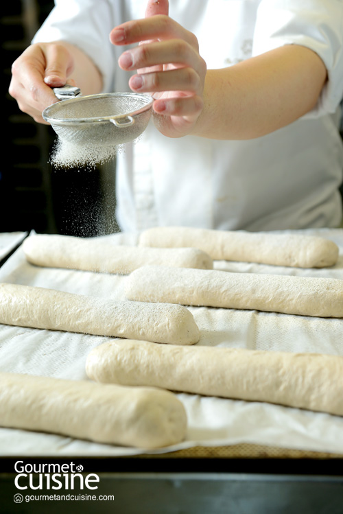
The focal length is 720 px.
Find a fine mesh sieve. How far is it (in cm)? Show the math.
Pixel: (101, 117)
Edge pixels: (46, 120), (150, 113)
Apparent span = √((150 - 46)² + (120 - 113)²) = 104 px
Real span ≈ 11.1 cm
Distance = focal length × real span / apparent span = 720 × 11.1 / 104 = 76.8 cm
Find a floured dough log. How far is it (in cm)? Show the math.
Pixel: (247, 246)
Edge pixels: (140, 235), (337, 255)
Apparent span = √((337 - 140)² + (255 - 235)²) = 198 px
Real span ≈ 26.9 cm
Distance = focal length × real span / apparent span = 720 × 26.9 / 198 = 97.8 cm
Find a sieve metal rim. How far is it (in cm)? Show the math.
Pixel: (97, 119)
Edge pixels: (42, 115), (153, 100)
Apparent span = √((153 - 42)² + (115 - 100)²) = 112 px
Real span ≈ 11.8 cm
Distance = focal length × real span / apparent span = 720 × 11.8 / 112 = 75.9 cm
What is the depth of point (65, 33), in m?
1.064
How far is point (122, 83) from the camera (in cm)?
113.9
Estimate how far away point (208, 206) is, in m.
1.121
